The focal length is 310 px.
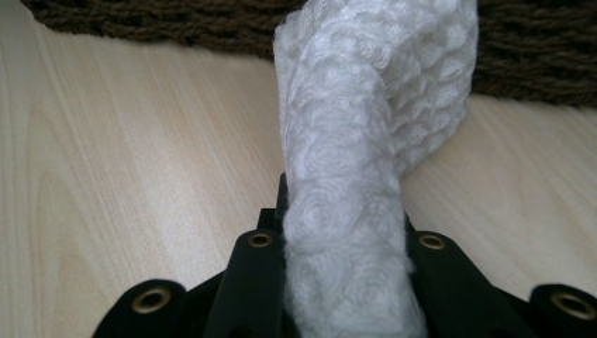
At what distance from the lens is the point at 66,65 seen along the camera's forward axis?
16.8cm

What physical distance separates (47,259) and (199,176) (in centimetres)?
6.8

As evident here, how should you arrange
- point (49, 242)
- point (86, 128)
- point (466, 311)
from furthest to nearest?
point (86, 128) > point (49, 242) > point (466, 311)

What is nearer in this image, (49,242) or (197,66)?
(49,242)

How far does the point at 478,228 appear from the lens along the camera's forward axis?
0.123m

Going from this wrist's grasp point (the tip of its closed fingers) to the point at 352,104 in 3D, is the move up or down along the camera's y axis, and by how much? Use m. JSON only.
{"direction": "up", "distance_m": 0.023}

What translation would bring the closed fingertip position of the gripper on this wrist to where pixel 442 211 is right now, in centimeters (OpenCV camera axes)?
(5.1, 1.1, 1.4)

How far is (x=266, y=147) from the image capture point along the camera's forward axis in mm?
142

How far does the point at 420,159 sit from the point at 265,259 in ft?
0.282

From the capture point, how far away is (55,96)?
0.159 meters

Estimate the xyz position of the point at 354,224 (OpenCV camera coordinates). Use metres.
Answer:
(0.012, 0.012, 0.065)

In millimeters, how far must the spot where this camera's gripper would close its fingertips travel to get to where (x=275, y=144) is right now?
40

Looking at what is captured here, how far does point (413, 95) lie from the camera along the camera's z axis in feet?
0.310

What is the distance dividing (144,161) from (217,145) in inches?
1.35

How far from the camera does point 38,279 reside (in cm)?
12.1

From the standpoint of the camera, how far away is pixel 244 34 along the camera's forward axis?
145 mm

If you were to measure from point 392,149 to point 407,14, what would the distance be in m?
0.038

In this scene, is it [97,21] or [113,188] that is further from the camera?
[97,21]

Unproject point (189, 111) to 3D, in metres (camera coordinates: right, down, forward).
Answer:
(-0.054, -0.028, 0.152)

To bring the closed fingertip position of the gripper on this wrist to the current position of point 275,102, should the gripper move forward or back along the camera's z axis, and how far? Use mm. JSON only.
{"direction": "forward", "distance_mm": 40}

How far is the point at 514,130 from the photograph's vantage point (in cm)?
14.1

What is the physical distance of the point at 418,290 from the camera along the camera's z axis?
6.2 cm

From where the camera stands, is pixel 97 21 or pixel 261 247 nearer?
pixel 261 247

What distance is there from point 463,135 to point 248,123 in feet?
0.331

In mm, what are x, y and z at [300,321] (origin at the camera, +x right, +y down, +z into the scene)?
(0, 30, 59)

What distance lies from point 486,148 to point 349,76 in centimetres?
9.4

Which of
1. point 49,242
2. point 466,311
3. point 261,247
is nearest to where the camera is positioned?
point 466,311
